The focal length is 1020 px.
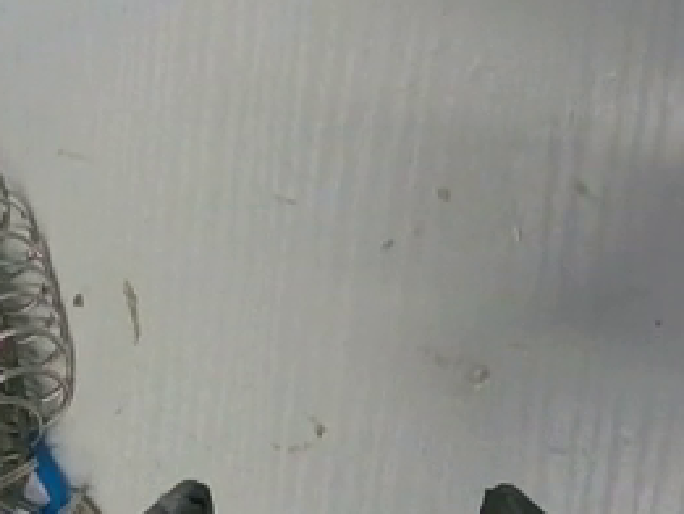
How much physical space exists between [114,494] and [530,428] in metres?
0.115

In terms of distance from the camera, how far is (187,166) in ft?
0.803

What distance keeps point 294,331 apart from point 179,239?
0.036m

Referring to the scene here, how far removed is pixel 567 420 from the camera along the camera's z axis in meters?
0.214

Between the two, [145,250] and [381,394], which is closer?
[381,394]

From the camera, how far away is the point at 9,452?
270 mm

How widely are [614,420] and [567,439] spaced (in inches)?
0.43

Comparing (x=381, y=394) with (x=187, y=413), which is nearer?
(x=381, y=394)

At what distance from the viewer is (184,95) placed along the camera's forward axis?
24.3 centimetres

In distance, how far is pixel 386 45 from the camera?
222 mm

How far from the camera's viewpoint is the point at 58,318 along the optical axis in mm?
265

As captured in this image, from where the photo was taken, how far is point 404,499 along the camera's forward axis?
0.232 metres

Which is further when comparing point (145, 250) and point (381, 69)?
point (145, 250)

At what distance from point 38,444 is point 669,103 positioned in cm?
17.8

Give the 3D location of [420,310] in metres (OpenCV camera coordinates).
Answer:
(0.017, 0.012, 0.225)

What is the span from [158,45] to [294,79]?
36mm

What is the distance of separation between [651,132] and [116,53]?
12.5 centimetres

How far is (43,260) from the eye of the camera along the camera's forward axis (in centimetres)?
26.5

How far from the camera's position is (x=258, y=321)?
24.2cm

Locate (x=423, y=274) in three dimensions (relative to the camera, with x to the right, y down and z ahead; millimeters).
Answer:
(18, 4, 224)

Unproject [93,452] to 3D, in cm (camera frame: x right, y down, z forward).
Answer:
(-6.6, 5.2, 26.7)
